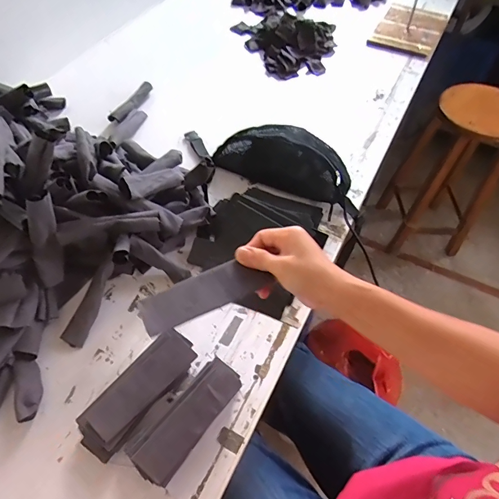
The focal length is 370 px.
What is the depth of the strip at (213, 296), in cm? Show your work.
Opposite edges: (144, 324), (268, 272)
True size ≈ 14.9 cm
Size in the image = √((268 − 144)² + (324 − 272)²) = 134 px
Depth = focal length × true size ÷ size in the image = 370 × 14.9 ÷ 134 = 41.1 cm
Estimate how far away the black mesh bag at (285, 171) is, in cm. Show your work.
Opposite edges: (212, 157), (358, 210)
True size ≈ 30.9 cm
Size in the image = √((358 − 212)² + (210 − 157)²) = 155 px
Depth = focal length × true size ÷ size in the image = 370 × 30.9 ÷ 155 = 73.8 cm
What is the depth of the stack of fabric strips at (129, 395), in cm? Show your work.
Opposite edges: (189, 342), (84, 447)
True size ≈ 20.0 cm
Size in the image = √((189 − 84)² + (447 − 342)²) = 148 px
Depth = focal length × true size ÷ size in the image = 370 × 20.0 ÷ 148 = 50.0 cm
